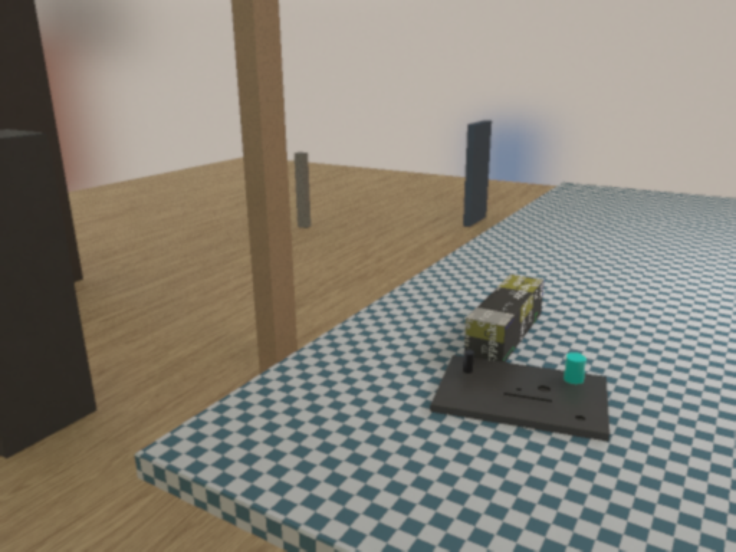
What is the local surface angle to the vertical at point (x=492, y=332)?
0 degrees

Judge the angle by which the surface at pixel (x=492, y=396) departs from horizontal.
0 degrees

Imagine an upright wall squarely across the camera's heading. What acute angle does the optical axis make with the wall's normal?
20 degrees

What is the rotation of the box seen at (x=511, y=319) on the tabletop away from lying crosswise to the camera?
61 degrees

